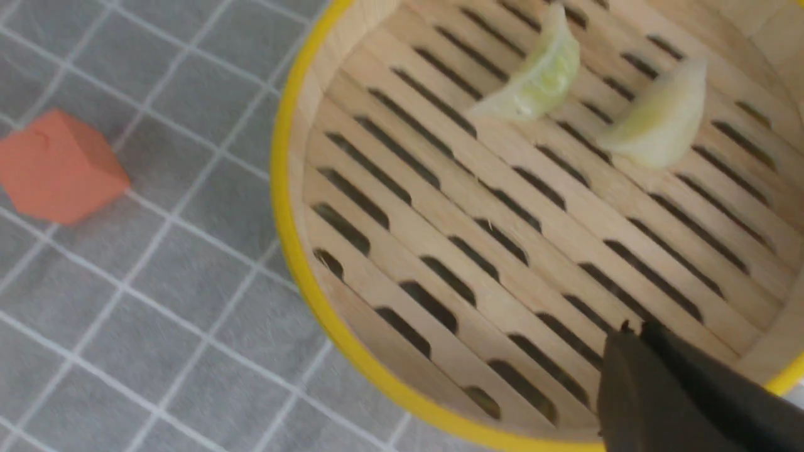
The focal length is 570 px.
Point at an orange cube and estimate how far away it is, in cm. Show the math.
Location: (63, 174)
Endpoints: (10, 198), (105, 141)
Apparent span = √((105 − 10)² + (198 − 141)²) = 111 px
Physical span ≈ 4.9 cm
Distance = focal length × physical span ÷ apparent span = 570 × 4.9 ÷ 111 = 25.2 cm
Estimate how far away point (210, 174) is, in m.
0.283
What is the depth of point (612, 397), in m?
0.112
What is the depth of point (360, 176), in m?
0.258
